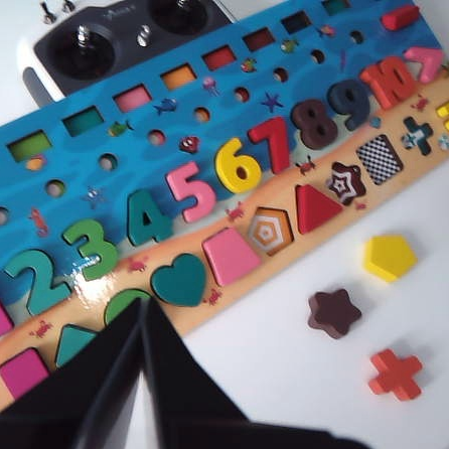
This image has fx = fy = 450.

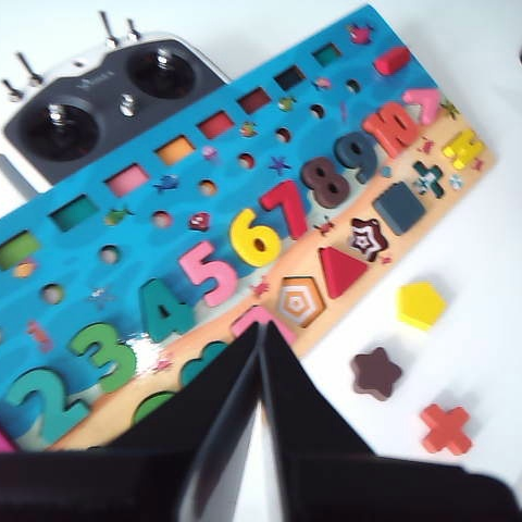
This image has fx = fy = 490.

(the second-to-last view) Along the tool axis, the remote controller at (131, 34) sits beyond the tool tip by 269 mm.
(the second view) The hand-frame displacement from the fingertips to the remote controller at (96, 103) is 137 mm to the left, 24 mm up and 236 mm forward.
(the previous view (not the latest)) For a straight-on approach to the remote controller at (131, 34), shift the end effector 34 mm to the left and 65 mm up.
